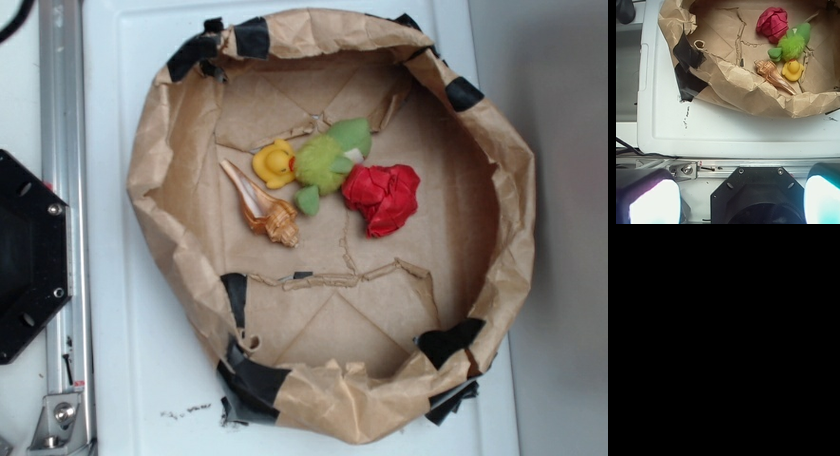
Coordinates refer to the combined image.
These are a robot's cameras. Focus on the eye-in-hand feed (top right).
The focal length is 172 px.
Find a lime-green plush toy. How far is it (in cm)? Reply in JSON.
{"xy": [793, 43], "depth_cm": 25.1}
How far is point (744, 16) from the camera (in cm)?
29.2
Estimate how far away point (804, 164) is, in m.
0.278
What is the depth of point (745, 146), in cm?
28.0
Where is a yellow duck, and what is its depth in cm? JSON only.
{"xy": [792, 70], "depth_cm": 26.8}
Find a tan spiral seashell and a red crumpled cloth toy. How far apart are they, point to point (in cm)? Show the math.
Tan spiral seashell: at (773, 74), depth: about 27.0 cm
Red crumpled cloth toy: at (772, 20), depth: about 25.1 cm
Gap across the image: about 7.9 cm
Depth gap = 27.0 - 25.1 = 1.9 cm
Total distance = sqrt(gap across the image^2 + depth gap^2) = sqrt(7.9^2 + 1.9^2) = 8.1 cm
